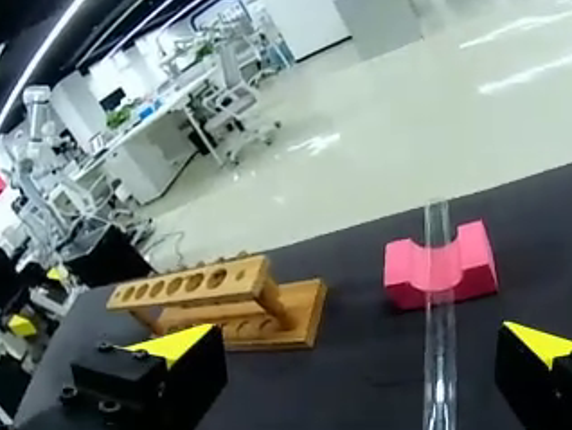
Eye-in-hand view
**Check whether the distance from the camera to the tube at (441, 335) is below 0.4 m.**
Yes.

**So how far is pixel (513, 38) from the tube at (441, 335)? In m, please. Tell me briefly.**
About 3.16 m apart.

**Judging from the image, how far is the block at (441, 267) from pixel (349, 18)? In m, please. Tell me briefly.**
Around 3.76 m, point to point.

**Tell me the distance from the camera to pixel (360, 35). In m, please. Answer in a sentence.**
It's roughly 3.49 m from the lens.

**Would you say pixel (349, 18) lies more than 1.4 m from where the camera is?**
Yes.

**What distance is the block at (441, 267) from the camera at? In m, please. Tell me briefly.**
Depth: 0.26 m.

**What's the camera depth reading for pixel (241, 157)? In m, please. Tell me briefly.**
Estimated at 3.38 m.

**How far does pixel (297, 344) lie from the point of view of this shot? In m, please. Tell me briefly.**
0.31 m from the camera.

